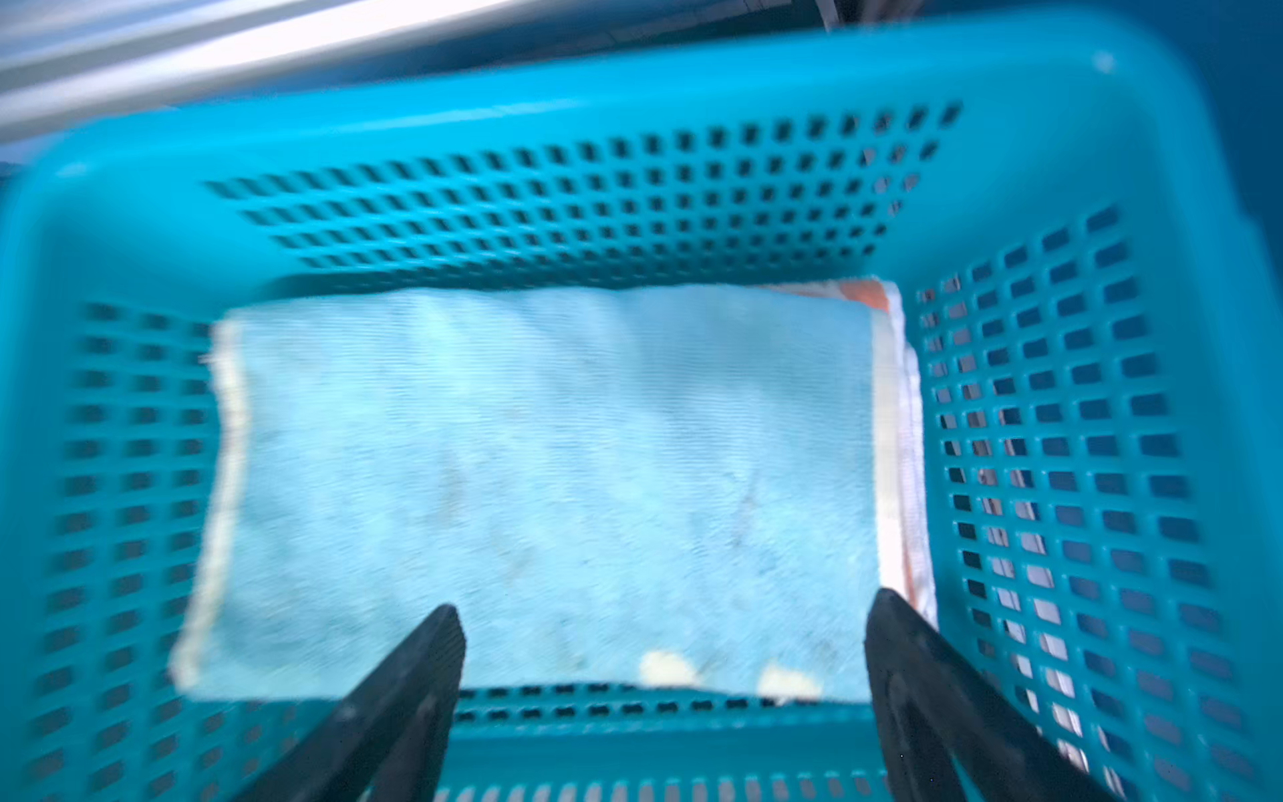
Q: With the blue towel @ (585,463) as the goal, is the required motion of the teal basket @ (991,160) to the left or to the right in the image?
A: Left.
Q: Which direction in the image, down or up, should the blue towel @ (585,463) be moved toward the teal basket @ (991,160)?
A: Up.
